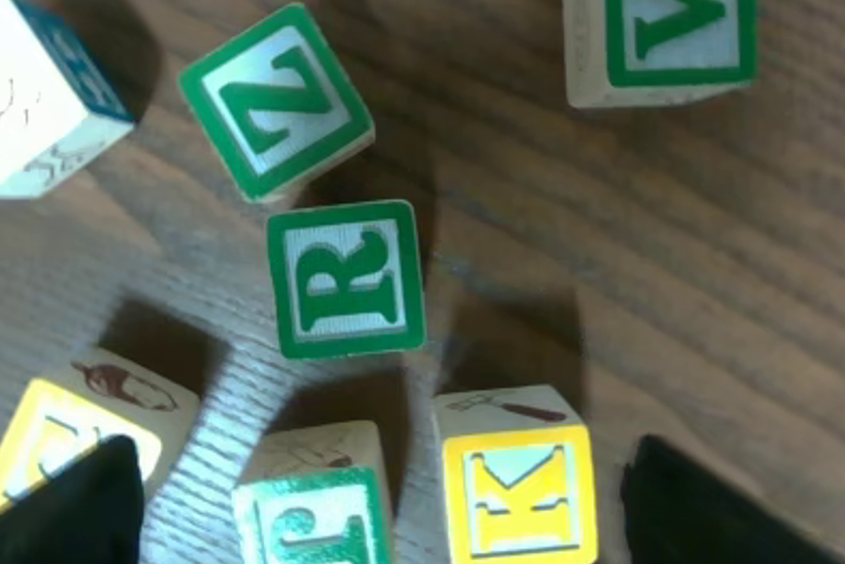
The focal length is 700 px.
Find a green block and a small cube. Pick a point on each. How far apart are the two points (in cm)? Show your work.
Green block: pixel (342, 249), depth ≈ 13.8 cm
Small cube: pixel (509, 432), depth ≈ 14.0 cm
Difference in the image plane ≈ 5.0 cm
Depth difference = 14.0 - 13.8 = 0.2 cm
Distance = sqrt(difference in the image plane^2 + depth difference^2) = sqrt(5.0^2 + 0.2^2) = 5.0 cm
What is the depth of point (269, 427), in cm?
17.1
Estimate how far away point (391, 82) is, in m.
0.167
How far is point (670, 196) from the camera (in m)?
0.167
